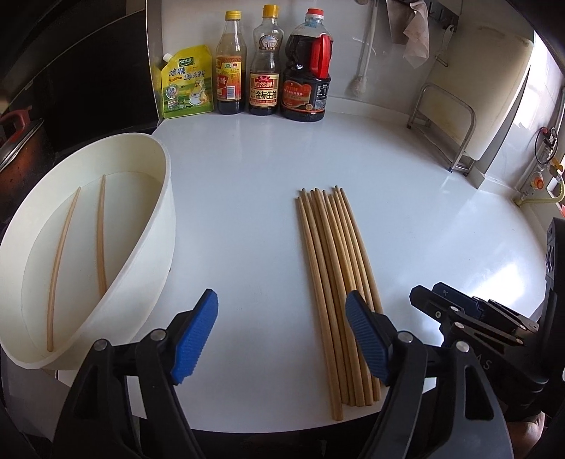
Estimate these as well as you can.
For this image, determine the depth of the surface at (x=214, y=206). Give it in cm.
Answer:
24.3
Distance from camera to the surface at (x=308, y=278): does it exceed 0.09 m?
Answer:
Yes.
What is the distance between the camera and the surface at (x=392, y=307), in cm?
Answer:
18.4
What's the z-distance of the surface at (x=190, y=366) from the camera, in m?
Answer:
0.073
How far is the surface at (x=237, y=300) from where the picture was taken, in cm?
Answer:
17.9
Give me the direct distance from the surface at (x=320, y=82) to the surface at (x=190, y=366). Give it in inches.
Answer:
18.0
